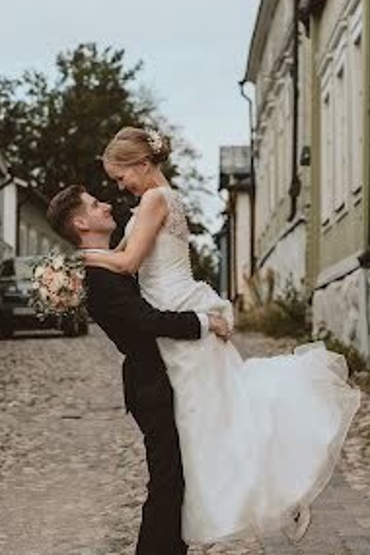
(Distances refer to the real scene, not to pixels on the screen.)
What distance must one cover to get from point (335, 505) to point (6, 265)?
836 inches

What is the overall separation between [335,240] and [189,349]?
12987 millimetres

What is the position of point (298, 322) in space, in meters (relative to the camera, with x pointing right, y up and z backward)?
(1.73, -0.68, -22.34)

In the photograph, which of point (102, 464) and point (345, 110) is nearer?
point (102, 464)

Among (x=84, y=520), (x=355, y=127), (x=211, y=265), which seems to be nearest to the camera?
(x=84, y=520)

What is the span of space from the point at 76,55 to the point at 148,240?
45.8 metres

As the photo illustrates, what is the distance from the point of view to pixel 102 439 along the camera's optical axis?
1213 centimetres

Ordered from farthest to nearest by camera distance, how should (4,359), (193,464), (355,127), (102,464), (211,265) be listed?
(211,265), (4,359), (355,127), (102,464), (193,464)

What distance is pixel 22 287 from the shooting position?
27631 millimetres

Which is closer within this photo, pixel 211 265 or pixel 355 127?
pixel 355 127

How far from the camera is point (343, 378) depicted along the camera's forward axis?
5.96m

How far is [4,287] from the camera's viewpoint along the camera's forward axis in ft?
91.2

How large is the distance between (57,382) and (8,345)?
282 inches

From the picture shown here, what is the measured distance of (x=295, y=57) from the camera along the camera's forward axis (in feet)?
83.3

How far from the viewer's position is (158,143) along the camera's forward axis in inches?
227

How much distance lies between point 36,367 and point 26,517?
10322 mm

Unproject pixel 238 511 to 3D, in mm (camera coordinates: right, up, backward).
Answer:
(203, -882, -5570)

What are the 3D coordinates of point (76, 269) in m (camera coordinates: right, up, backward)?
(-0.43, 0.03, -5.82)

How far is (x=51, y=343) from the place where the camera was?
2436 cm

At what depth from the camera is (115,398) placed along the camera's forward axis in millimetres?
15203

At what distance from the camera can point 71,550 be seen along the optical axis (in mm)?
7500

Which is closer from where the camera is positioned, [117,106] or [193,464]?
[193,464]

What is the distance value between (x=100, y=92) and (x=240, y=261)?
9155mm
